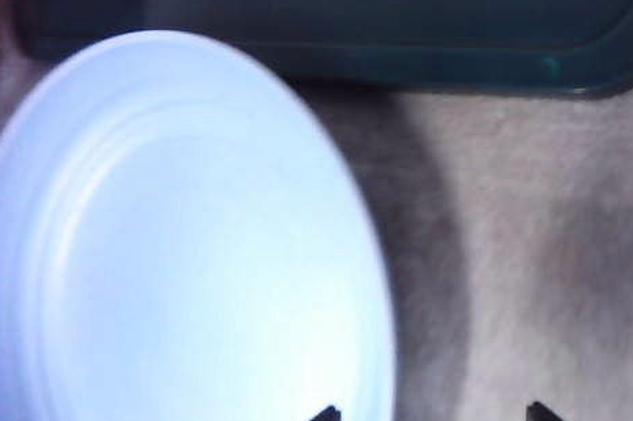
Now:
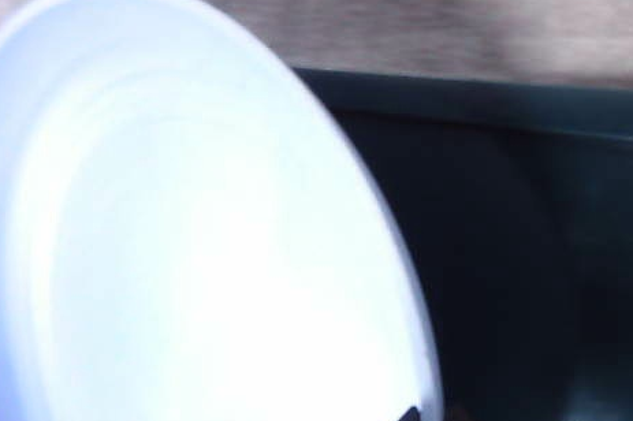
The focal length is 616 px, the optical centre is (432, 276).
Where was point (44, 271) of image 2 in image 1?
out of view
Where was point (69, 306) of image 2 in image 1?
out of view
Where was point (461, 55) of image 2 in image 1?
out of view
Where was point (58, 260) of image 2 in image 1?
out of view
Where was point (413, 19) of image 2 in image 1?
out of view
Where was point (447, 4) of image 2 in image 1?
out of view
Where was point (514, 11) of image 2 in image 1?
out of view
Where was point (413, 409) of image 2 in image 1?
on the gripper
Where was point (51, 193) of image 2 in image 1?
out of view
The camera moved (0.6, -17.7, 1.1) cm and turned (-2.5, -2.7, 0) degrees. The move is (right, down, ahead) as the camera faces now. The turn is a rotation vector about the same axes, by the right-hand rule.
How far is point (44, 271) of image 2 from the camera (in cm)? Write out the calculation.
Match in image 1: out of view, so can't triangulate
Estimated depth ≈ 19.7 cm
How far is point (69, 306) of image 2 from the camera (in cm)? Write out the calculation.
Match in image 1: out of view, so can't triangulate
Estimated depth ≈ 19.6 cm
